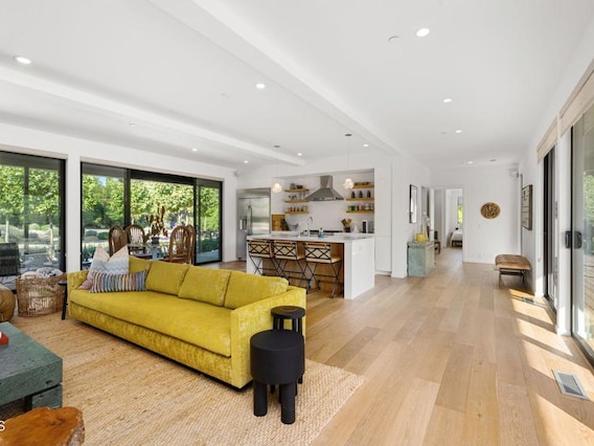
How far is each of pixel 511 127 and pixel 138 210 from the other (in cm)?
741

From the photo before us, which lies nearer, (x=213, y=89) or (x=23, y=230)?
(x=213, y=89)

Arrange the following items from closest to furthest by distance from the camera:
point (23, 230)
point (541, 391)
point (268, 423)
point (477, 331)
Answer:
point (268, 423), point (541, 391), point (477, 331), point (23, 230)

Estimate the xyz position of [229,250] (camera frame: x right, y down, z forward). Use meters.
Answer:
(-1.96, 0.81, 9.18)

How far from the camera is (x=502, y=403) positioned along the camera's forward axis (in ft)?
7.35

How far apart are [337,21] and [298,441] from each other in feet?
9.41

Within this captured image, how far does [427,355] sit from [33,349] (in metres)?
3.24

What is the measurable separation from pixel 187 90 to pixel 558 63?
3.87 meters

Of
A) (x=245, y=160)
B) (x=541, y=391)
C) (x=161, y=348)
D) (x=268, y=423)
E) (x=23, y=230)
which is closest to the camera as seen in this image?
(x=268, y=423)

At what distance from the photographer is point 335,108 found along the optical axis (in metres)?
3.86

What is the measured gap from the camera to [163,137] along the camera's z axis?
5.77 m

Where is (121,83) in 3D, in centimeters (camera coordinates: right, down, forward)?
(-195, -155, 351)

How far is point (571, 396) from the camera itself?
2.33 m

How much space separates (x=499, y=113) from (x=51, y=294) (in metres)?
6.71

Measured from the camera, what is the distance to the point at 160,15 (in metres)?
2.32

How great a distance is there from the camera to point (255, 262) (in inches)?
254

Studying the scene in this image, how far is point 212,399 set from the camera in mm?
2304

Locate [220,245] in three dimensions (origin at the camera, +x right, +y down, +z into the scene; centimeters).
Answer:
(-221, 65, 907)

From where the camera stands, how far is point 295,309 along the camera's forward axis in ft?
8.20

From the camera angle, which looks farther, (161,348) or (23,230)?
(23,230)

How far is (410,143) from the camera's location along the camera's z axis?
6.28 m

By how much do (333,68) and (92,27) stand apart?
207 centimetres
